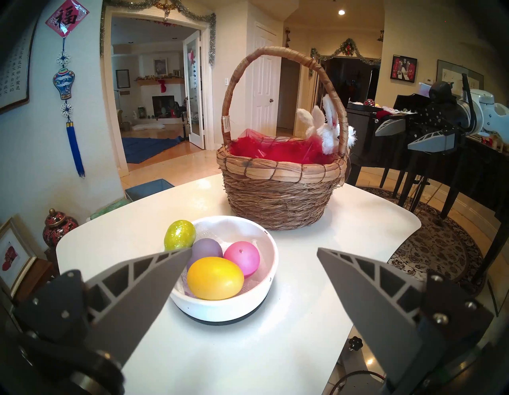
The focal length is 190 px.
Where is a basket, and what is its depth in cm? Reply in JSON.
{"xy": [280, 195], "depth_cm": 29.3}
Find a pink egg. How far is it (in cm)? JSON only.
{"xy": [241, 253], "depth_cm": 20.2}
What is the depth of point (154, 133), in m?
4.569
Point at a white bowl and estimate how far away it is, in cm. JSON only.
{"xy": [227, 229], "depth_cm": 28.2}
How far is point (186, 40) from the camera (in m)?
3.092
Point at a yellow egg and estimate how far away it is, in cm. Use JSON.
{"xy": [214, 279], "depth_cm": 16.8}
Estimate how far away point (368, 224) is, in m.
0.367
